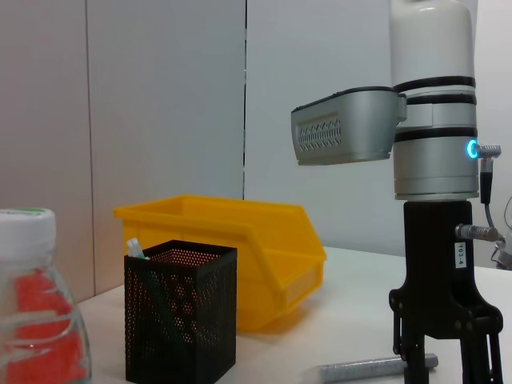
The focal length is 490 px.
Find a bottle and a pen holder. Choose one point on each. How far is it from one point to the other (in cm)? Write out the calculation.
Bottle: at (43, 335), depth ≈ 22.1 cm
Pen holder: at (180, 292), depth ≈ 38.4 cm
Offset across the image ≈ 4.0 cm
Depth offset = 38.4 − 22.1 = 16.3 cm
Distance = √(offset across the image² + depth offset²) = √(4.0² + 16.3²) = 16.8 cm
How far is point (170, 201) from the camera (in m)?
0.641
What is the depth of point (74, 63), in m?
0.562
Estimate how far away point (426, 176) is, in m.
0.304
